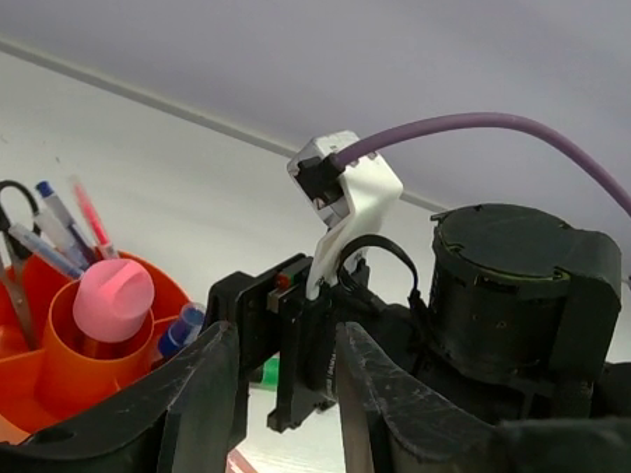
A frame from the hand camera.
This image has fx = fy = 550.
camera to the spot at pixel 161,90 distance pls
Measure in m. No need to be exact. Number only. 0.72
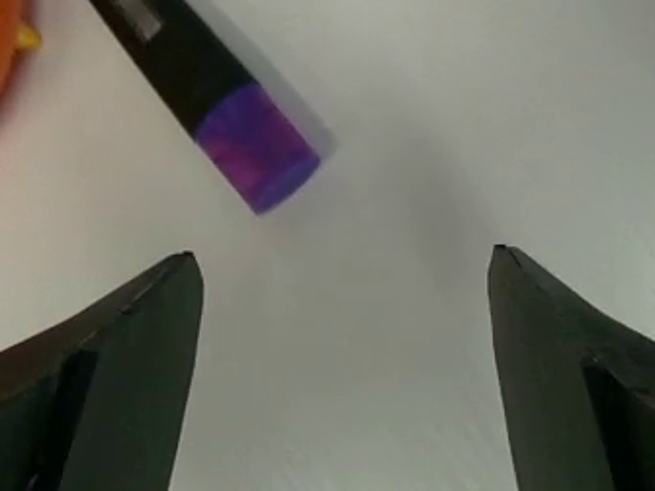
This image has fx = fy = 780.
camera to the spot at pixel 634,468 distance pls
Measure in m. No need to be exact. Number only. 0.07
